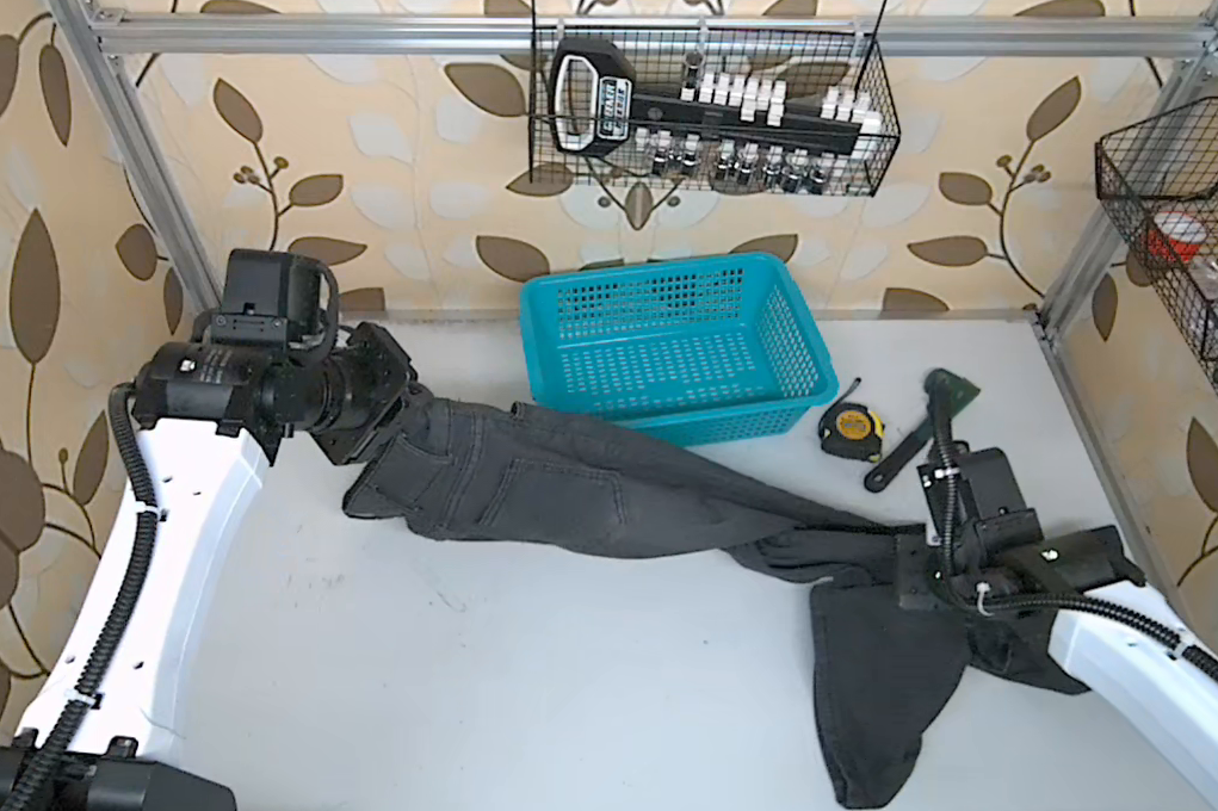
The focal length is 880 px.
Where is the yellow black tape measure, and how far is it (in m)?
(851, 429), 1.066 m
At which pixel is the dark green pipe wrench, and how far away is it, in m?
(951, 390), 1.129 m
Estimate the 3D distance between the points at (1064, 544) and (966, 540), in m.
0.07
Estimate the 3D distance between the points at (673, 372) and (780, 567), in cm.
36.1
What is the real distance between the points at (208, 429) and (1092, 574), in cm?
55.9
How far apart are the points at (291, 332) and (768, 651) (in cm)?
60.6
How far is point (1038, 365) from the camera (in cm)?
118.7
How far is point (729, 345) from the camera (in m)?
1.20
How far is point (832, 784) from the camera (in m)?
0.84
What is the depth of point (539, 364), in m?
1.04
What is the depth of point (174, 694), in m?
0.44
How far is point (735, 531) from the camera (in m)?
0.89
